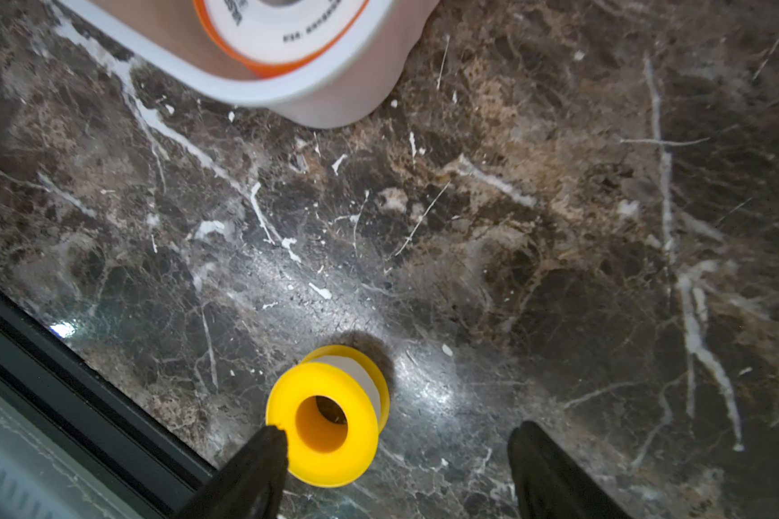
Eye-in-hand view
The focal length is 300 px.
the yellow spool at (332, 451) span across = 5.7cm
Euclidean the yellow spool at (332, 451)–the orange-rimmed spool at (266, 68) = 15.3cm
